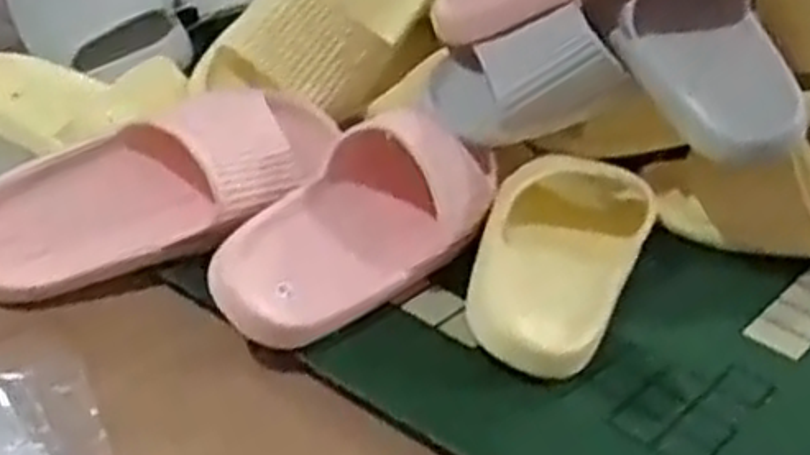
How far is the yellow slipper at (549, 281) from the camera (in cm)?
75.9
